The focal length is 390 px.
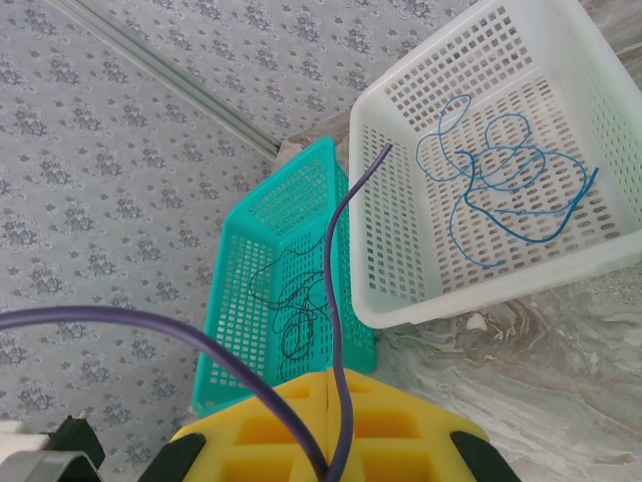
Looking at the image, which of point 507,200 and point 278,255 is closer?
point 507,200

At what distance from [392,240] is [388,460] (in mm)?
395

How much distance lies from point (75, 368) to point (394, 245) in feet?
1.892

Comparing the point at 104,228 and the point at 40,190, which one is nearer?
the point at 40,190

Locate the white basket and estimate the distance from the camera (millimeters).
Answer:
[401,290], 413 millimeters

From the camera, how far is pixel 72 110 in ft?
2.263

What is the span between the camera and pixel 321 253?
2.023 ft

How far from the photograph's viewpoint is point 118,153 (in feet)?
2.416

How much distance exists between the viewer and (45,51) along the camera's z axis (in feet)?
2.204

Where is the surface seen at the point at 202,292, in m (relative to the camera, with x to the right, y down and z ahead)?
(-0.252, 0.107, 0.822)

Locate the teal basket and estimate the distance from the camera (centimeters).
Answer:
[241,301], 61.7 centimeters

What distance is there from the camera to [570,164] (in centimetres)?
38.8

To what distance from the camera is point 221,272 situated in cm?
62.1

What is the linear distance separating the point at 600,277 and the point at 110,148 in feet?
2.542

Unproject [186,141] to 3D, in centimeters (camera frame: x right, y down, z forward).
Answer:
(-29.1, -21.4, 83.3)

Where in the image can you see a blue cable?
(502, 170)

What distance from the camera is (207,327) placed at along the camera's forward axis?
563 millimetres

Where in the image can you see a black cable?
[302, 311]

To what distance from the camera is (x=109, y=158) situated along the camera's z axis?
2.376ft

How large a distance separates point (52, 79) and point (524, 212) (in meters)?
0.772

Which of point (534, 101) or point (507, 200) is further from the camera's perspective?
point (534, 101)
